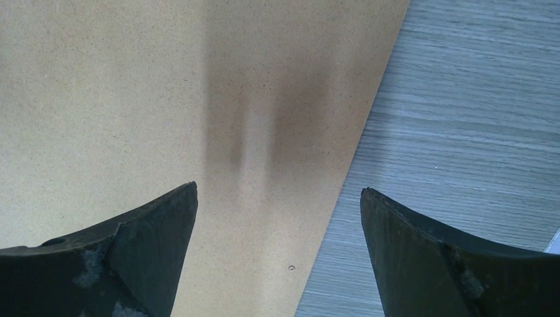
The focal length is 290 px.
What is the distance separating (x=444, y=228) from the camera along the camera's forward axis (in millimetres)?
90

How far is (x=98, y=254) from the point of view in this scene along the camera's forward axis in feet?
0.23

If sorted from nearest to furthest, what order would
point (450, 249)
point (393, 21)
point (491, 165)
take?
point (450, 249) < point (393, 21) < point (491, 165)

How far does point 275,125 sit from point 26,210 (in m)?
0.19

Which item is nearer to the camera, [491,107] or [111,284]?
[111,284]

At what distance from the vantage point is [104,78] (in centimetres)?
16.1

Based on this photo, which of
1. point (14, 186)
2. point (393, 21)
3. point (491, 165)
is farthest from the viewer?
point (14, 186)

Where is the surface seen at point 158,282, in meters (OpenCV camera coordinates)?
(-0.046, 0.046, 0.106)

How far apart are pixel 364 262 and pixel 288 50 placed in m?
0.15

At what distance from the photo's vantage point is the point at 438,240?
0.08 meters

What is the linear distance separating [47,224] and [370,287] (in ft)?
0.79

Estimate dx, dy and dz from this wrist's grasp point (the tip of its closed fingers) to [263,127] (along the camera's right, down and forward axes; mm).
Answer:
(-8, -36, 19)

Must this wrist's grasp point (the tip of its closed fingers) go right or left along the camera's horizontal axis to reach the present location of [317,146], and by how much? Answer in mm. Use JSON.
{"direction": "right", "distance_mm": 24}

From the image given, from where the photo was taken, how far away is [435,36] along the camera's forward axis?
145 millimetres

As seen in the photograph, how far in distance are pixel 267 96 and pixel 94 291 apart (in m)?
0.12

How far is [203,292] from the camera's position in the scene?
224mm

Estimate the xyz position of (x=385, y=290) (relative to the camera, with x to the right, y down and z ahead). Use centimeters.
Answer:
(4.1, 5.2, 11.2)

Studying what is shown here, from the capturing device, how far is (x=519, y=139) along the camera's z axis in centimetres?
16.4

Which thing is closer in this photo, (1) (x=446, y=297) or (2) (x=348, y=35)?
(1) (x=446, y=297)

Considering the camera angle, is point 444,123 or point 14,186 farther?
point 14,186

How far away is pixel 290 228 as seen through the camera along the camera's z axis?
0.642ft

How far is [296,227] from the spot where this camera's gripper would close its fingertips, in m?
0.06

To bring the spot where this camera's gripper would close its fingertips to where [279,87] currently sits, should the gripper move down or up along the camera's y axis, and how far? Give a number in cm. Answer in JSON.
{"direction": "up", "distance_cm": 5.7}

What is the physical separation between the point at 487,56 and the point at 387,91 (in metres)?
0.05

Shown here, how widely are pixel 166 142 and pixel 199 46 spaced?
2.42 inches

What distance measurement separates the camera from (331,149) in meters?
0.17

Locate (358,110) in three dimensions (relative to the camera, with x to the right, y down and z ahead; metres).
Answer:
(0.044, -0.028, 0.162)
